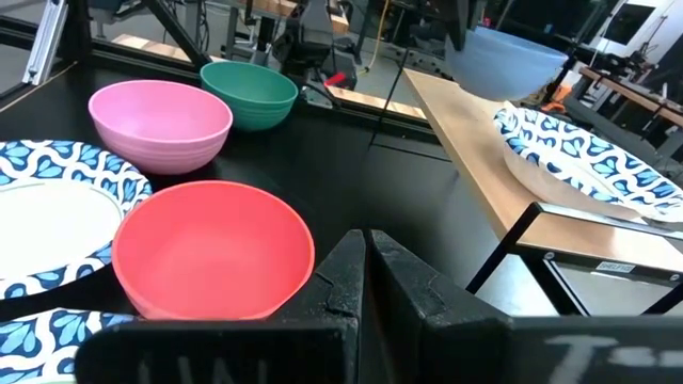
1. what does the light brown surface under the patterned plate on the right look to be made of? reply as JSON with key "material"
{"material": "wood"}
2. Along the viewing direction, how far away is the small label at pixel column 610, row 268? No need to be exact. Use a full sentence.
The small label at pixel column 610, row 268 sits about 0.27 m away.
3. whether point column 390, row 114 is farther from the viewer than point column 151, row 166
Yes
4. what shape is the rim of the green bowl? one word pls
round
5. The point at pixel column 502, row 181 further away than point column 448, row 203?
No
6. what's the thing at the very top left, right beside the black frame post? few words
a silver metal rail
